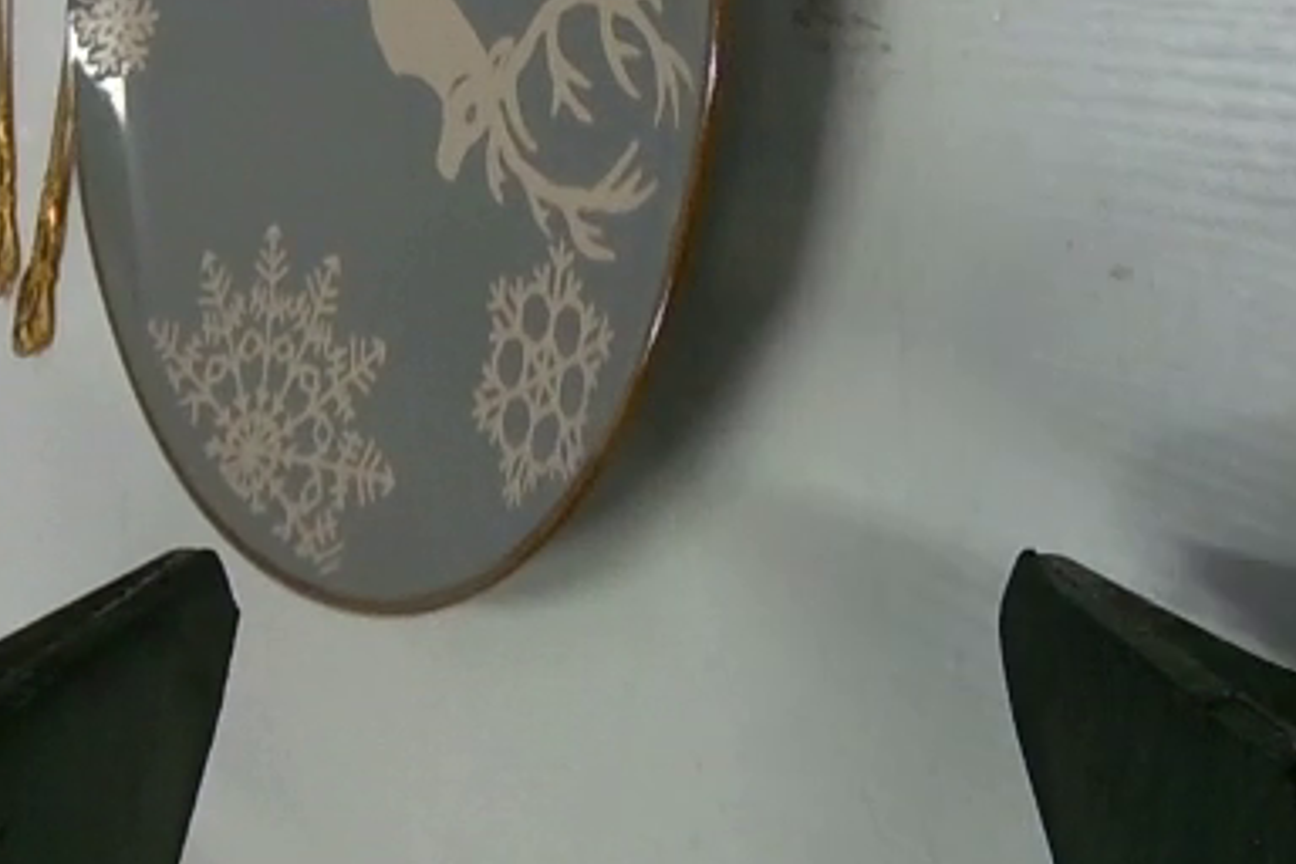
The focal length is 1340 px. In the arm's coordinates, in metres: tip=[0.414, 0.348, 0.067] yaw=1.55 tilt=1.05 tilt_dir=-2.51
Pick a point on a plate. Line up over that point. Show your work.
Plate: pixel (420, 96)
Spot straight below the gripper: (897, 514)
Offset right in the picture: about -0.102 m
Offset up in the picture: about 0.067 m
Picture right, in the arm's axes = (cos(yaw), sin(yaw)) = (cos(1.55), sin(1.55)) = (0.021, 1.000)
Picture up, in the arm's axes = (-sin(yaw), cos(yaw)) = (-1.000, 0.021)
Move = offset right * picture right + offset up * picture up = -0.102 * (0.021, 1.000) + 0.067 * (-1.000, 0.021) = (-0.069, -0.101) m
Target = tip + move = (0.414, 0.348) + (-0.069, -0.101) = (0.345, 0.247) m
Length of the move = sqrt((-0.069)^2 + (-0.101)^2) = 0.122 m
Lined up before the move (within 0.02 m)? 0.122 >= 0.02, so no
